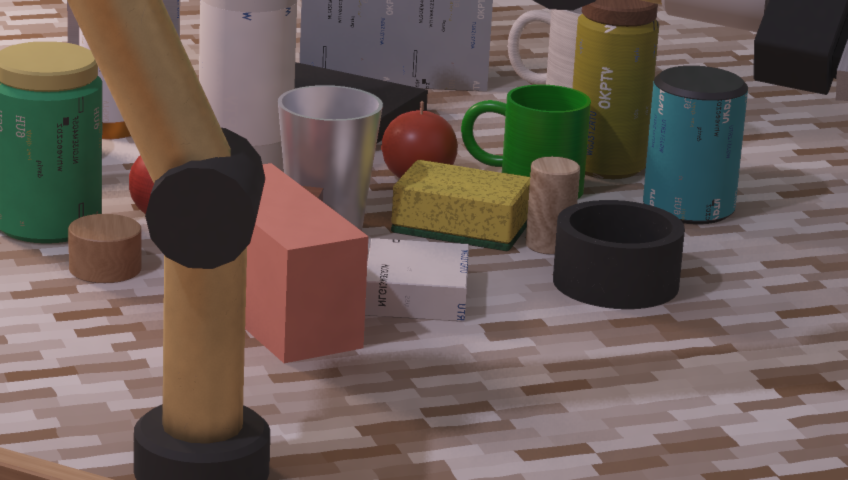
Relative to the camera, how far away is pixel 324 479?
1.526m

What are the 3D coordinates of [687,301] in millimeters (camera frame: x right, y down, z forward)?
(193, 45, 1808)

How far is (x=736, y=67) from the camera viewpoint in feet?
7.613

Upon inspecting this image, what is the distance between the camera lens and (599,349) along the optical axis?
1723 mm

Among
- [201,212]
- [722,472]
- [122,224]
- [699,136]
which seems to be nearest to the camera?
[201,212]

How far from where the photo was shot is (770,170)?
6.790ft

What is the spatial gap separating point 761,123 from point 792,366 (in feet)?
1.655

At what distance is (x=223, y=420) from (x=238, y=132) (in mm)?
497

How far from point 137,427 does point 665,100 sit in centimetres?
59.5

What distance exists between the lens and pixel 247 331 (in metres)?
1.720

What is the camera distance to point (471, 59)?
2.207 m

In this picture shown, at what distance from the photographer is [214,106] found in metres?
1.942

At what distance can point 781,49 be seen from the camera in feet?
4.596

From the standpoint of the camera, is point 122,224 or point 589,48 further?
point 589,48

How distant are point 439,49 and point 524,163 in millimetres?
271

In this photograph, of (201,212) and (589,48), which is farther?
(589,48)

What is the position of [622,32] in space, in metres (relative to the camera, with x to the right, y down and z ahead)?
(0.159, -0.166, 1.978)
